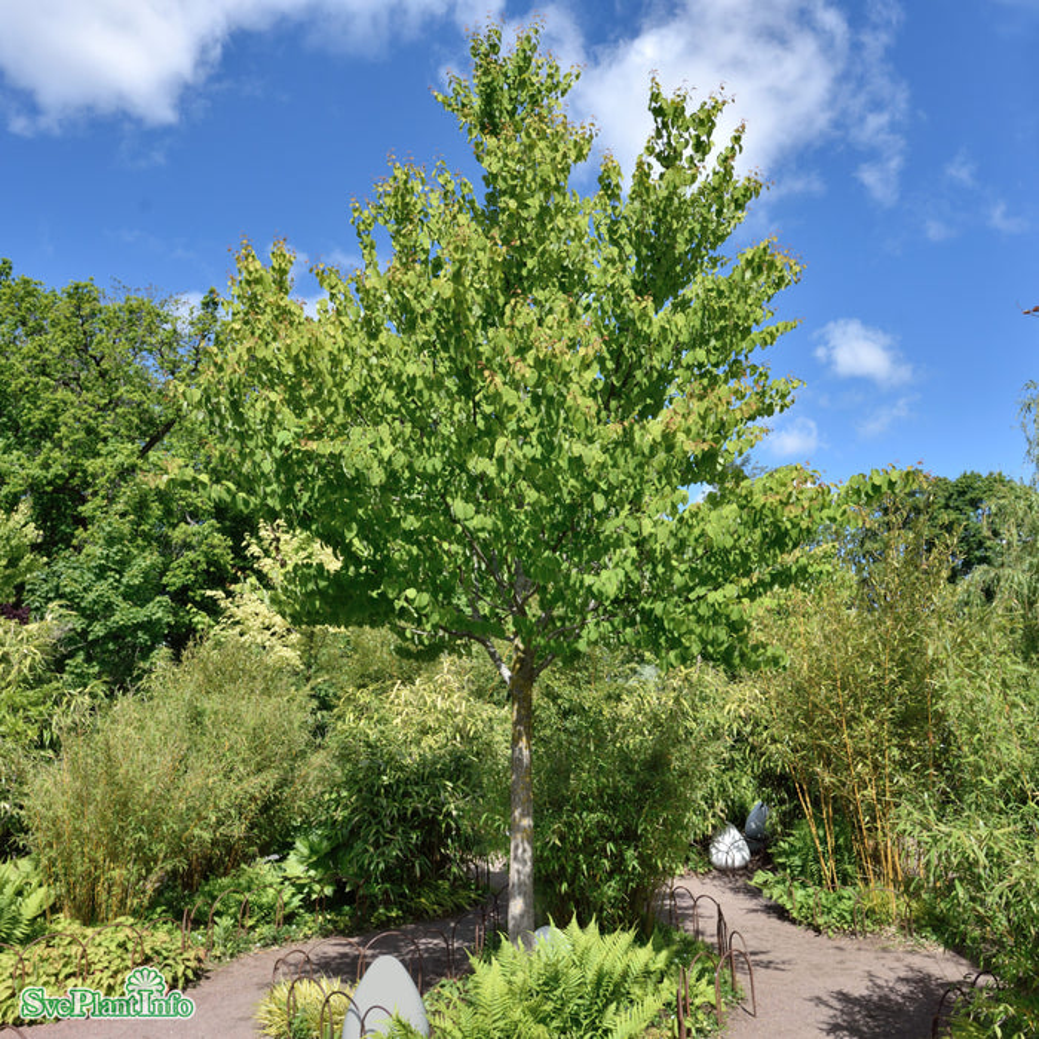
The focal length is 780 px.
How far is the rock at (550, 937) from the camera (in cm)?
559.8
